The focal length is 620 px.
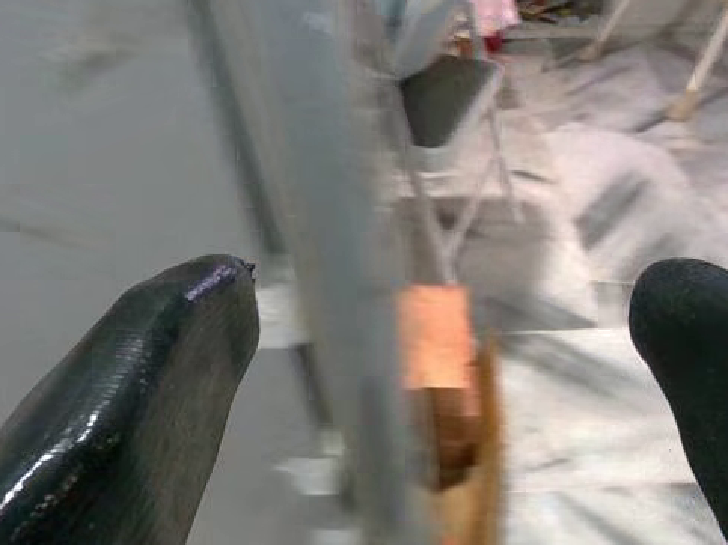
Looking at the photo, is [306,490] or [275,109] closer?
[275,109]

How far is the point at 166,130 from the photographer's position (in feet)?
0.682

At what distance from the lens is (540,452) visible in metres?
0.924

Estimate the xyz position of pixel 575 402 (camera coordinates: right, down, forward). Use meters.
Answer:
(0.340, 0.210, 0.976)

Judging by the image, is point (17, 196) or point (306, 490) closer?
point (17, 196)

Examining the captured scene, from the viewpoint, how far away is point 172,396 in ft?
0.236

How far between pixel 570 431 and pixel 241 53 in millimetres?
886

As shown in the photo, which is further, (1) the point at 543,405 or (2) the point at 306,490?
(1) the point at 543,405

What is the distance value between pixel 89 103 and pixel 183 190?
0.132 feet

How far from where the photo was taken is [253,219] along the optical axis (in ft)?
0.772

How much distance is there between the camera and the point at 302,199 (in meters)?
0.241

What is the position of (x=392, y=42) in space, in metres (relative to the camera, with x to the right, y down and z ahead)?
(0.037, -0.291, 0.773)

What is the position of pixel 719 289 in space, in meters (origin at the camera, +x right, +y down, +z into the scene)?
(0.048, 0.002, 0.080)

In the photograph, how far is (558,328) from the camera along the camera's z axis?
1098 millimetres

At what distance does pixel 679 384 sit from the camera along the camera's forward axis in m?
0.089

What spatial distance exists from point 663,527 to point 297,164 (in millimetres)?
828

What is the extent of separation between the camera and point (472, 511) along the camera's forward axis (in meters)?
0.847

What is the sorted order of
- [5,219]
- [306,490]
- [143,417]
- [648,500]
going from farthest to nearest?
[648,500] > [306,490] > [5,219] > [143,417]

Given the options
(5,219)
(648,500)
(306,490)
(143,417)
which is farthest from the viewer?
(648,500)

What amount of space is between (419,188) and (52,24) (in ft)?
2.427

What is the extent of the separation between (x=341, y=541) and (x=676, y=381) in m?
0.344

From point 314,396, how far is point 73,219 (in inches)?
5.26

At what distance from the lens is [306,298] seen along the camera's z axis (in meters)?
0.265
